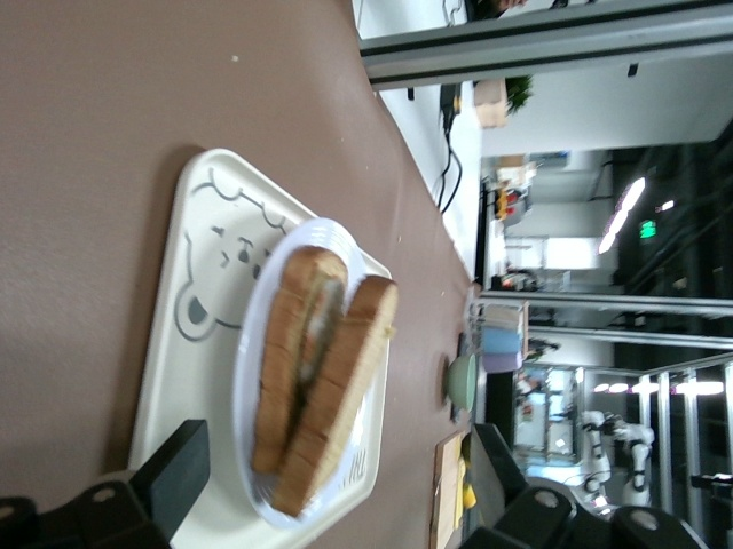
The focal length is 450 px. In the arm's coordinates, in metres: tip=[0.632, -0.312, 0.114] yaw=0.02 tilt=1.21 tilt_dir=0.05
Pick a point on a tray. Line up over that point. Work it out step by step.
Tray: pixel (233, 214)
Spot straight below the gripper: (113, 412)
Error right in the picture ≈ 0.090 m
Error up in the picture ≈ 0.098 m
Picture right, in the arm's axes = (cos(yaw), sin(yaw)) = (cos(0.02), sin(0.02)) = (1.000, 0.020)
Picture up, in the arm's axes = (-sin(yaw), cos(yaw)) = (-0.020, 1.000)
Move = error right × picture right + error up × picture up = 0.090 × (1.000, 0.020) + 0.098 × (-0.020, 1.000) = (0.088, 0.100) m
Target = tip + move = (0.632, -0.312) + (0.088, 0.100) = (0.720, -0.212) m
Length of the move = √(0.088² + 0.100²) = 0.133 m
Lined up to begin with (within 0.02 m)? 0.133 ≥ 0.02, so no
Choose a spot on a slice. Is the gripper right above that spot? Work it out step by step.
Slice: pixel (355, 353)
Spot straight below the gripper: (113, 412)
Error right in the picture ≈ 0.082 m
Error up in the picture ≈ 0.015 m
Picture right, in the arm's axes = (cos(yaw), sin(yaw)) = (cos(0.02), sin(0.02)) = (1.000, 0.020)
Picture up, in the arm's axes = (-sin(yaw), cos(yaw)) = (-0.020, 1.000)
Move = error right × picture right + error up × picture up = 0.082 × (1.000, 0.020) + 0.015 × (-0.020, 1.000) = (0.082, 0.017) m
Target = tip + move = (0.632, -0.312) + (0.082, 0.017) = (0.714, -0.295) m
Length of the move = √(0.082² + 0.017²) = 0.084 m
Lined up (within 0.02 m)? 0.084 ≥ 0.02, so no
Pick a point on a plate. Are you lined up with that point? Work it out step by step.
Plate: pixel (322, 231)
Spot straight below the gripper: (113, 412)
Error right in the picture ≈ 0.142 m
Error up in the picture ≈ 0.088 m
Picture right, in the arm's axes = (cos(yaw), sin(yaw)) = (cos(0.02), sin(0.02)) = (1.000, 0.020)
Picture up, in the arm's axes = (-sin(yaw), cos(yaw)) = (-0.020, 1.000)
Move = error right × picture right + error up × picture up = 0.142 × (1.000, 0.020) + 0.088 × (-0.020, 1.000) = (0.140, 0.091) m
Target = tip + move = (0.632, -0.312) + (0.140, 0.091) = (0.772, -0.221) m
Length of the move = √(0.140² + 0.091²) = 0.167 m
Lined up (within 0.02 m)? 0.167 ≥ 0.02, so no
